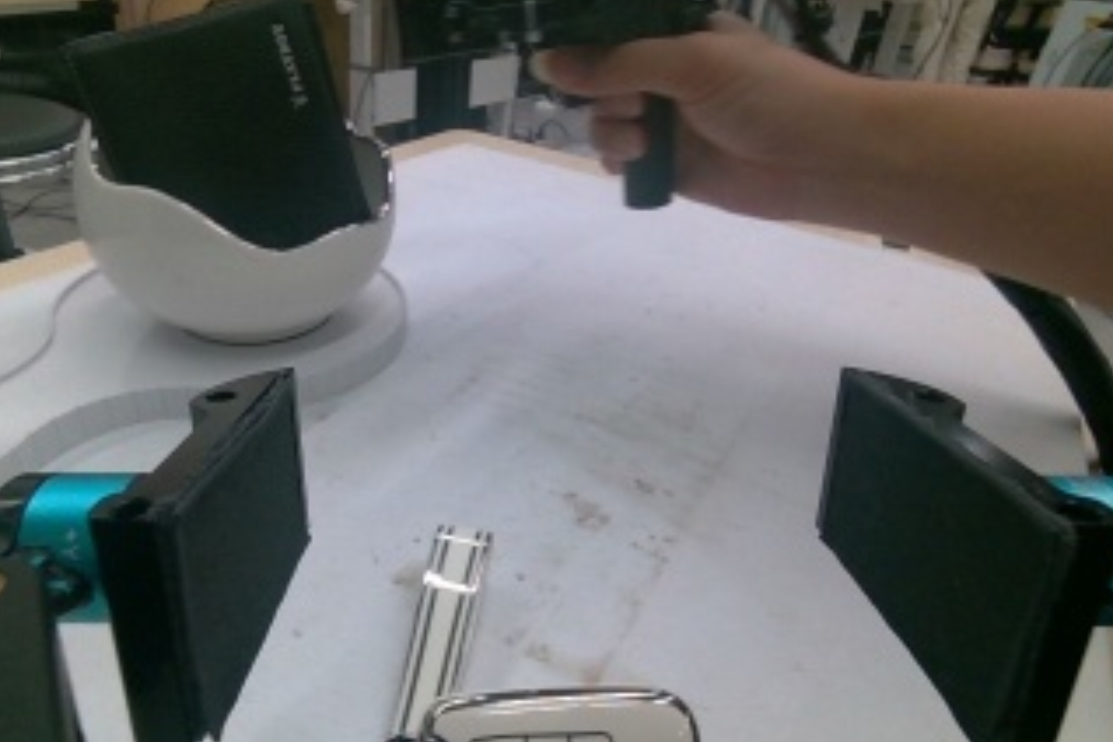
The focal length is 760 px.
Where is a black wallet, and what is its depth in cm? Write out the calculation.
Position in the image: (204, 85)
Edge pixels: (111, 166), (332, 100)
Apparent size = sqrt((332 - 111)^2 + (166 - 100)^2) = 231 px
Actual size ≈ 9.6 cm
Depth = focal length * actual size / apparent size = 760 * 9.6 / 231 = 31.6 cm
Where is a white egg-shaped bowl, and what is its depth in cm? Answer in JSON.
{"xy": [225, 288], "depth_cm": 29.9}
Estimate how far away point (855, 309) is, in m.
0.469
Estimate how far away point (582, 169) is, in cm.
67.0
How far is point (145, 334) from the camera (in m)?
0.342
